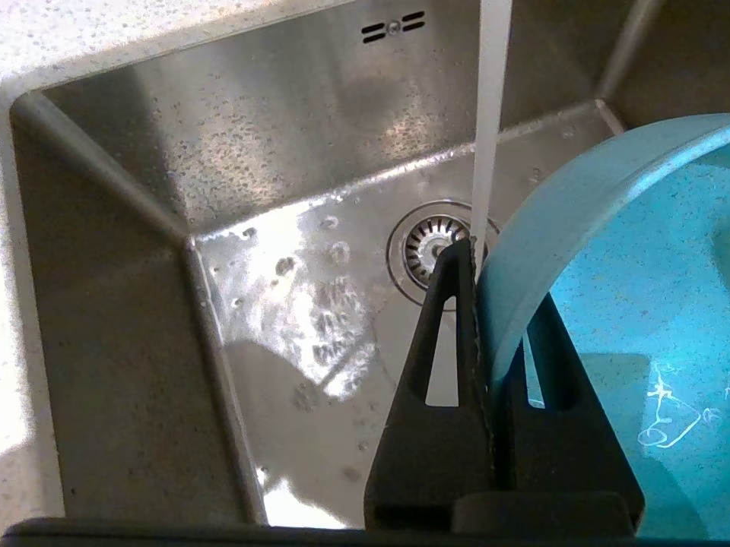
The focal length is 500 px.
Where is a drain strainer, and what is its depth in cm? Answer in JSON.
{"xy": [431, 229], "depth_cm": 49.6}
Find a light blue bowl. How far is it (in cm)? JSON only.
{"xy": [715, 240], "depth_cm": 14.4}
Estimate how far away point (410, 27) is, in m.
0.364
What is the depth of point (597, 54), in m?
0.466
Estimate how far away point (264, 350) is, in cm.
44.8
